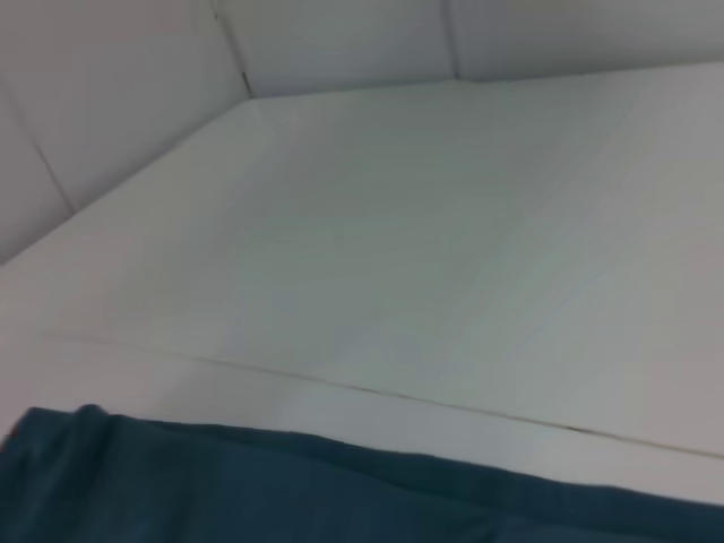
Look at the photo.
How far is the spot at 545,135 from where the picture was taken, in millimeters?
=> I'd estimate 737 mm.
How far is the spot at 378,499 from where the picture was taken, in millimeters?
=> I'd estimate 384 mm.
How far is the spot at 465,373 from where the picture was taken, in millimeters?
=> I'd estimate 453 mm.
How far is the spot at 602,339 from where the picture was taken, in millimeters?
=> I'd estimate 446 mm.
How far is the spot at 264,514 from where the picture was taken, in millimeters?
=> I'd estimate 397 mm.
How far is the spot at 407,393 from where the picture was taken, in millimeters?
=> I'd estimate 452 mm.
